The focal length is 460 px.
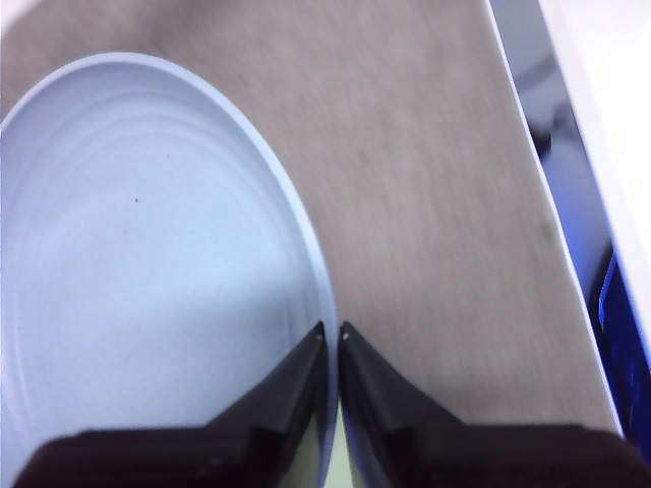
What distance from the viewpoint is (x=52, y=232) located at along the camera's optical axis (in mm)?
185

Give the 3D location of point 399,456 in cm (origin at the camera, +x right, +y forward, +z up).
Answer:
(0.9, 6.5, -3.0)

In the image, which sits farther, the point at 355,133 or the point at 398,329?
the point at 355,133

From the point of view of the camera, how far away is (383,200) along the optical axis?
15.12 inches

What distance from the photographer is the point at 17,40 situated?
797mm

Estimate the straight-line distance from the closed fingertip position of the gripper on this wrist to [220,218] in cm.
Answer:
6.1

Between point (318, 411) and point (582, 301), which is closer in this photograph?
point (318, 411)

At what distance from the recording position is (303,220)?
0.499 feet

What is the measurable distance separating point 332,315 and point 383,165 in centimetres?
26.5

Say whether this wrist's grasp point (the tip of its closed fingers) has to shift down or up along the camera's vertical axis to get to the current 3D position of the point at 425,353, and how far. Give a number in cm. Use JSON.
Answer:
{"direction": "down", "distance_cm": 5.2}

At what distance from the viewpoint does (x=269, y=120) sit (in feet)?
1.539

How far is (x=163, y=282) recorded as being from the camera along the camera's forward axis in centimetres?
17.0

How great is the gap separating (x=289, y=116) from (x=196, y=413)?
34.9cm

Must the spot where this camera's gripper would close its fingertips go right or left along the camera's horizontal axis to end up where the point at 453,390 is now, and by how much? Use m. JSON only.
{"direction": "right", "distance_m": 0.083}

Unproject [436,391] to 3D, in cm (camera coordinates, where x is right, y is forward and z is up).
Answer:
(7.3, 32.5, -10.4)

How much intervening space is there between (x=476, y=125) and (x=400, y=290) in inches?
5.59

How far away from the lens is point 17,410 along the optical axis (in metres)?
0.184

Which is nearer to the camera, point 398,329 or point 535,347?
point 535,347

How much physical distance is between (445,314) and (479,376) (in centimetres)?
4.8

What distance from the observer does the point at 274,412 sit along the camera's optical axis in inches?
3.26

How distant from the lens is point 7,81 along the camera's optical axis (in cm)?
77.6

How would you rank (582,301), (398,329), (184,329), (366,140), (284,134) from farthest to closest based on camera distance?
(284,134), (366,140), (398,329), (582,301), (184,329)

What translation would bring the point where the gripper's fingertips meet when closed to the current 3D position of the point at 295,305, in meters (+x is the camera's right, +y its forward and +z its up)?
(-0.012, 0.020, 0.007)

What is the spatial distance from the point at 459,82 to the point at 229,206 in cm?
28.4

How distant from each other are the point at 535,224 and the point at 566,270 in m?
0.038

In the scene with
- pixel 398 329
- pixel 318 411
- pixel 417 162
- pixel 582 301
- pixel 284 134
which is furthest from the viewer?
pixel 284 134

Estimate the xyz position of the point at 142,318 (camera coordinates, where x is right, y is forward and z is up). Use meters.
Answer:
(-0.071, 0.172, -0.028)
